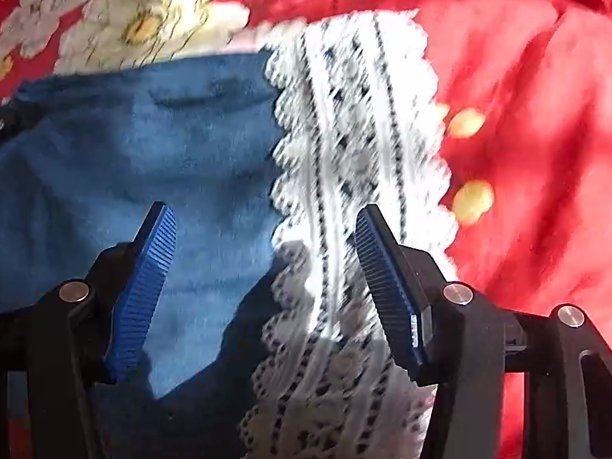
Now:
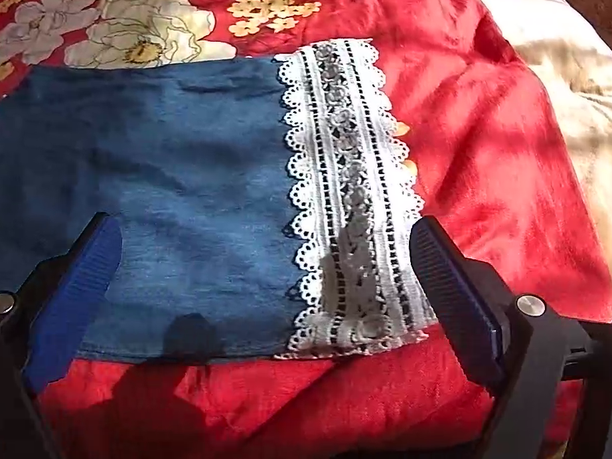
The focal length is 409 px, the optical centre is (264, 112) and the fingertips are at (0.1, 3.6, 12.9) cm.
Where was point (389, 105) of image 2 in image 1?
[439, 93]
